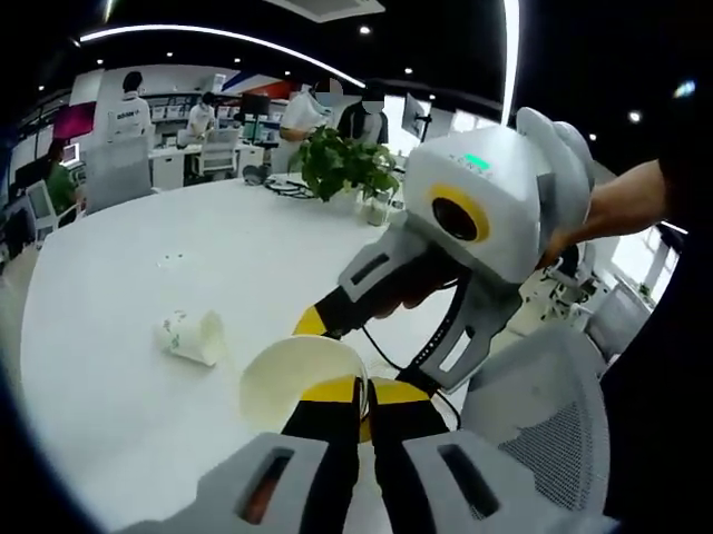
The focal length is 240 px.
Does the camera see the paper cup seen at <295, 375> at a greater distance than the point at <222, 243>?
no
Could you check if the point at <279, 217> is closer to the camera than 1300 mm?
yes
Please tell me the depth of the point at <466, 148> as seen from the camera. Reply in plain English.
Maybe 74 mm.
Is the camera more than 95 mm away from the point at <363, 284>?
yes
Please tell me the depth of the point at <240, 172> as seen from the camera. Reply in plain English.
About 2648 mm from the camera.
